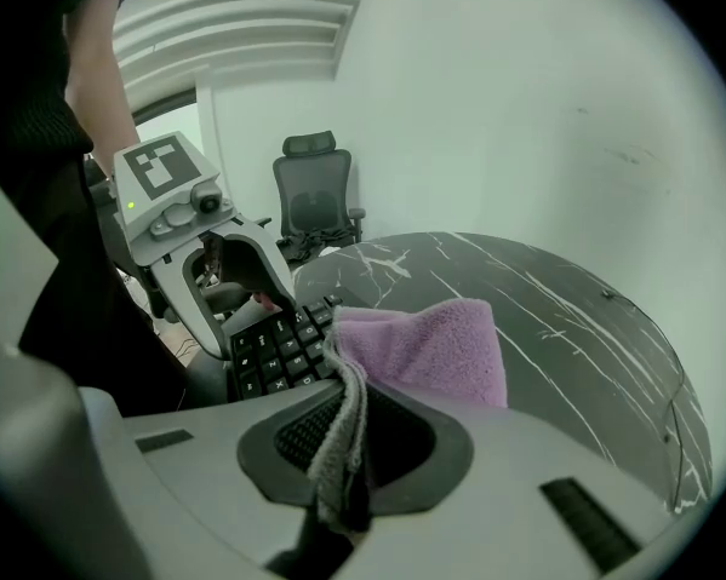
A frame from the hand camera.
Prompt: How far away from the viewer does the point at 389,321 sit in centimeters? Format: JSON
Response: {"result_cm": 12.5}

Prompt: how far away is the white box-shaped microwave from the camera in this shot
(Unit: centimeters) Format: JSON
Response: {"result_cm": null}

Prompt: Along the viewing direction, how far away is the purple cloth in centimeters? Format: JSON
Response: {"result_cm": 10.5}

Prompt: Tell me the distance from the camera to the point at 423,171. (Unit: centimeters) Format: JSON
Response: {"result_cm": 64.4}

